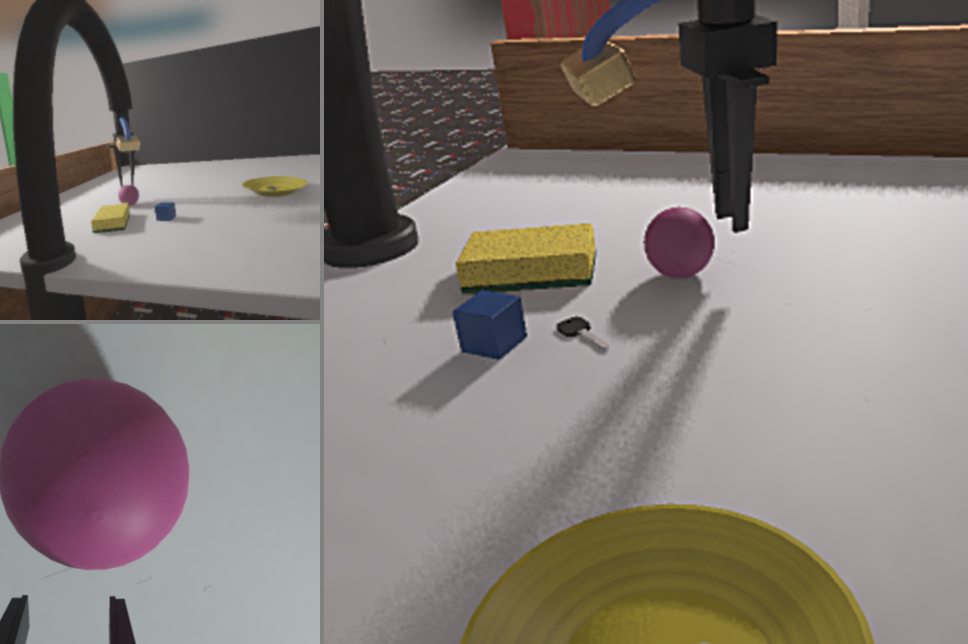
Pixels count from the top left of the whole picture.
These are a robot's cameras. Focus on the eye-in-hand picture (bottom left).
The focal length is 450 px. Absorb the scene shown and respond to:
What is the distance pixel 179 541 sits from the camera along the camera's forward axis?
181 mm

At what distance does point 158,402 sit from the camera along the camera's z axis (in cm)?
15.8

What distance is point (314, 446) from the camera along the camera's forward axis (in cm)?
17.4

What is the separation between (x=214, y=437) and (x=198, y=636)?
0.298 ft

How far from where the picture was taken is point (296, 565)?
0.19 m

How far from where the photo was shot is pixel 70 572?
17.9cm

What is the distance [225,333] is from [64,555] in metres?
0.09

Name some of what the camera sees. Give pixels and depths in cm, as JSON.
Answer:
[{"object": "ball", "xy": [93, 474], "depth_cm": 10.6}]

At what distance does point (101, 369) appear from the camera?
0.15m

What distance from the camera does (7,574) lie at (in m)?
0.17

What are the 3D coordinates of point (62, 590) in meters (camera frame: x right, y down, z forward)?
(-0.040, 0.044, 0.181)

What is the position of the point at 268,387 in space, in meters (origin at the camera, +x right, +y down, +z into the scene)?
(0.038, -0.034, 0.163)

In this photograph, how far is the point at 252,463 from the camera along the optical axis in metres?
0.17
